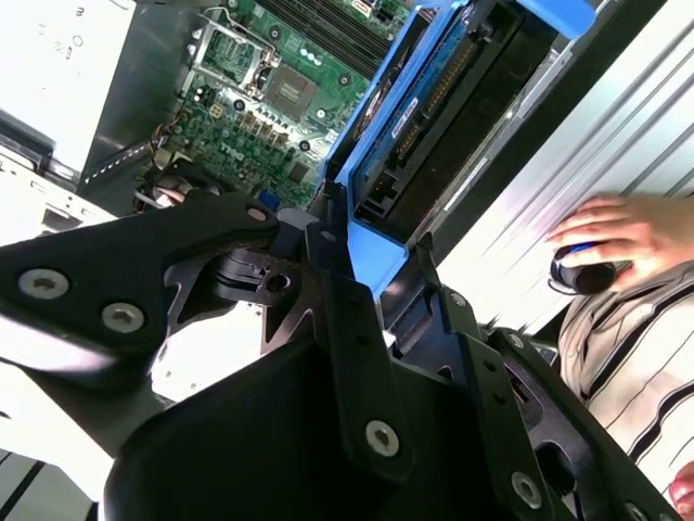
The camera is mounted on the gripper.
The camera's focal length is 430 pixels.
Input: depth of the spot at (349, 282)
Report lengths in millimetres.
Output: roughly 98 mm
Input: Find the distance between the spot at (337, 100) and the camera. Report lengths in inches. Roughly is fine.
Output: roughly 16 in
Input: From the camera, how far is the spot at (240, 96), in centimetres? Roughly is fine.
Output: roughly 42 cm
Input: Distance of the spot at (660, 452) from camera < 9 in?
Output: no
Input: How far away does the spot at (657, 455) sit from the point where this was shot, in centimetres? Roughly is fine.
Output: roughly 57 cm
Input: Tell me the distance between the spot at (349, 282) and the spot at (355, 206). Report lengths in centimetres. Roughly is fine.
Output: roughly 6 cm
